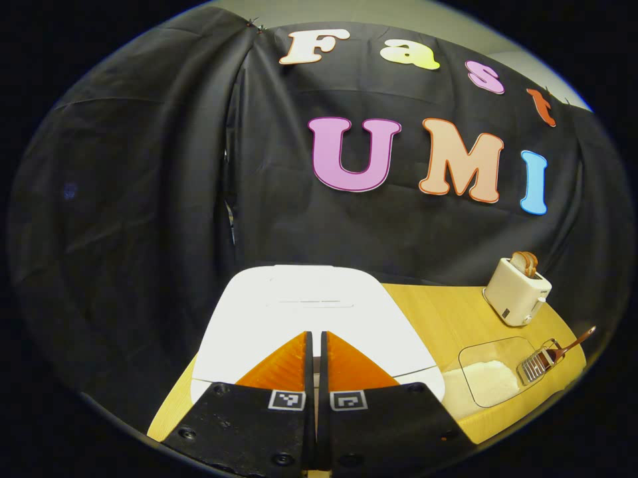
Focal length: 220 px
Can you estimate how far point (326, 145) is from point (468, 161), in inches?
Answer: approx. 18.5 in
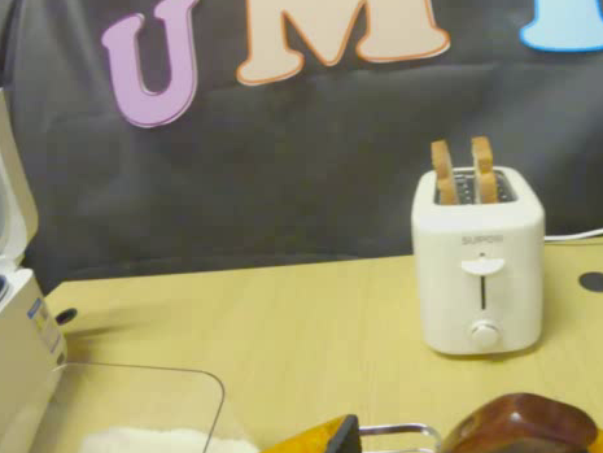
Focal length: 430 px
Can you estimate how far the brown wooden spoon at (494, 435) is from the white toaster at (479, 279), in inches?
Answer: approx. 10.5 in
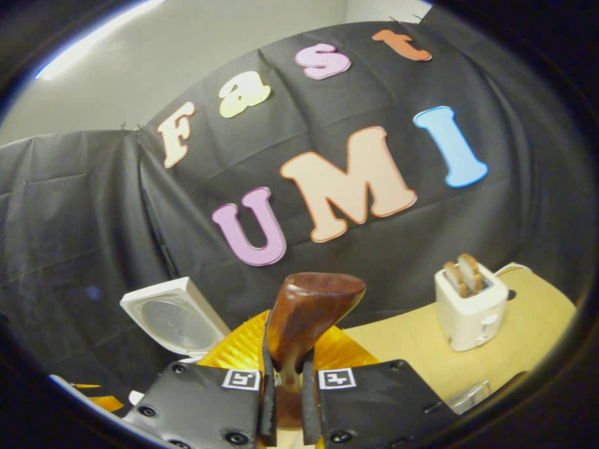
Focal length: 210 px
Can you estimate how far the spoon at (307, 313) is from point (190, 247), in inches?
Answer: approx. 32.9 in
